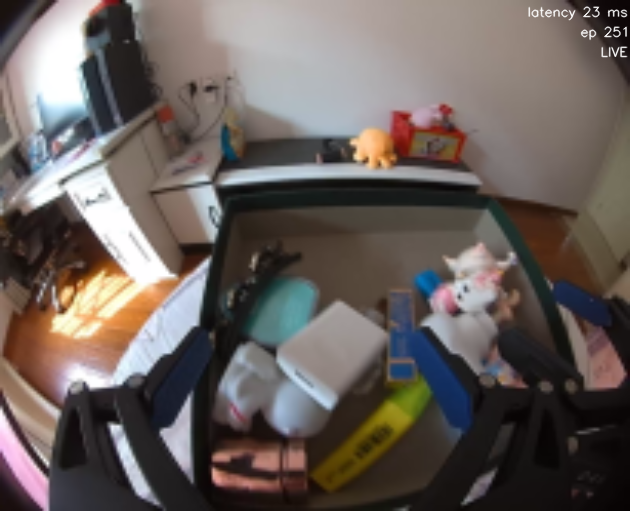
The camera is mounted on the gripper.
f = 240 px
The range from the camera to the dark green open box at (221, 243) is 17 centimeters.
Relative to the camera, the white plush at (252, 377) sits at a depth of 11 centimeters.
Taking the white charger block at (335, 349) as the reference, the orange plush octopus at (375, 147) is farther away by 75 centimeters.
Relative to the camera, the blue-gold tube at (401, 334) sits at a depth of 15 centimeters.
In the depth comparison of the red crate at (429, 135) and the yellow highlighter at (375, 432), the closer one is the yellow highlighter.
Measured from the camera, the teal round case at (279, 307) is 16 centimeters away.
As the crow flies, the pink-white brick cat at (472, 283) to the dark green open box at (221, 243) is 18 centimeters.
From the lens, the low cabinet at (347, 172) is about 86 centimeters away.
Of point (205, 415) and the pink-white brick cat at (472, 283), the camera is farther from the pink-white brick cat at (472, 283).
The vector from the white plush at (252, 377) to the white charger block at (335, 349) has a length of 5 centimeters.
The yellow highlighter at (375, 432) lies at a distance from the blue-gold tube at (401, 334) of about 7 centimeters.
